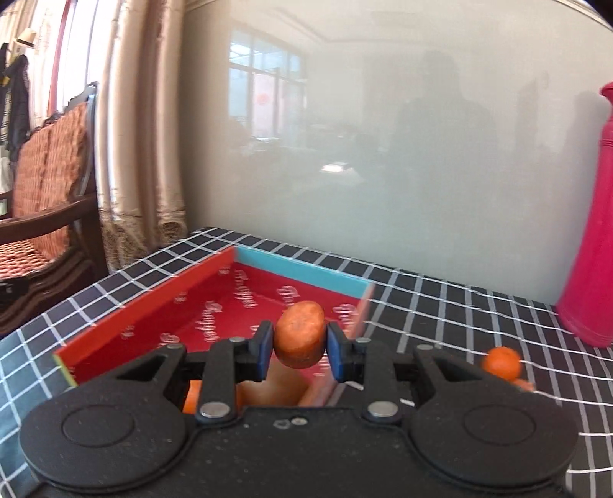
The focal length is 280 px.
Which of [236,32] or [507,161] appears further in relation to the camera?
[236,32]

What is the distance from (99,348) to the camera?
18.2cm

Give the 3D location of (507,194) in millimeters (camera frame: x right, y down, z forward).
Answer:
(317, -102, 344)

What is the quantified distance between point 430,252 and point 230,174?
0.413m

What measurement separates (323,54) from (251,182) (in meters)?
0.283

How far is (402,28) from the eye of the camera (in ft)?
1.035

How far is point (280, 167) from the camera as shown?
505 mm

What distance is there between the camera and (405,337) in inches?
11.22

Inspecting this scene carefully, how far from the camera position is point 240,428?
2.02 inches

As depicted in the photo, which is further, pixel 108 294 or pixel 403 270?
pixel 403 270

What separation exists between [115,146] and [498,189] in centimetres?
69.9

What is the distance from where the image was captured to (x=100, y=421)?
0.143 ft

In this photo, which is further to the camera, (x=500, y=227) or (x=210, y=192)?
(x=210, y=192)

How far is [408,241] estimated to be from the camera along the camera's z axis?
44.8cm

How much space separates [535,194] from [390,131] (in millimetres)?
253

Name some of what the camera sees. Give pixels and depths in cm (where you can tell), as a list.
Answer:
- red box [153,307]: 23.6 cm
- tall pink flask [590,238]
- orange tangerine [300,334]

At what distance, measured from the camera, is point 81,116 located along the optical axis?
1.779 ft

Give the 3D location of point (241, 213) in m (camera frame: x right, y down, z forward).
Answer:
(-0.124, -0.098, 0.582)
